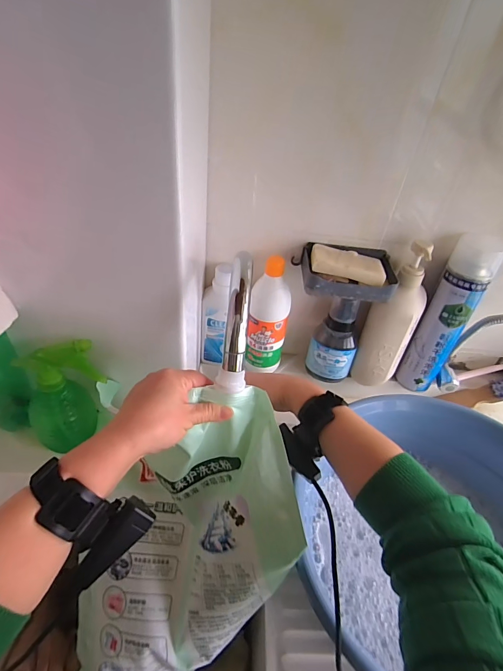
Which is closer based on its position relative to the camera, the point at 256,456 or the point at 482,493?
the point at 256,456

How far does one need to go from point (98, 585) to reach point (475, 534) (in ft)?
1.364

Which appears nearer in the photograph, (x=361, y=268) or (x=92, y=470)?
(x=92, y=470)

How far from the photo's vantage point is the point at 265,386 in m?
0.461

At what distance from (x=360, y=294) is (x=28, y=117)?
447 millimetres

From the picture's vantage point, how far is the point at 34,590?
26.6cm

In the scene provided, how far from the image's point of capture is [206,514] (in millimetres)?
447

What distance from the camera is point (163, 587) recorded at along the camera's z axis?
0.438 meters

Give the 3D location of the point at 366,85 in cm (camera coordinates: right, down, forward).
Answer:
(13.4, -29.2, 43.5)

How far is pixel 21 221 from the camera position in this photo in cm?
43.5

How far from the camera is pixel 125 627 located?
16.44 inches

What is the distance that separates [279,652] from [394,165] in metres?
0.616

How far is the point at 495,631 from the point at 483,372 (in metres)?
0.556

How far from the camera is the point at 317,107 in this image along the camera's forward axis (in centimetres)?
46.6

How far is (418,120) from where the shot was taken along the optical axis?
461 millimetres

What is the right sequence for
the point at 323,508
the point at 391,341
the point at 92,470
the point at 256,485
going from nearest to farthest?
the point at 92,470
the point at 256,485
the point at 323,508
the point at 391,341

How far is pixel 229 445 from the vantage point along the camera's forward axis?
41.0cm

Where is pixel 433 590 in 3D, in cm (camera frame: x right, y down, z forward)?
(12.9, 18.0, 26.3)

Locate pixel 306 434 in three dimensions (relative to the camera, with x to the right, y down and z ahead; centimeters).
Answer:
(6.3, 11.3, 42.5)

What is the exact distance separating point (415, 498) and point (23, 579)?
30.4cm

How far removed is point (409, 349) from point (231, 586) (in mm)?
455

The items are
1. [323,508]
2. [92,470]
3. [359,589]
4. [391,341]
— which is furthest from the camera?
[391,341]

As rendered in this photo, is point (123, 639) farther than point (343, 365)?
No
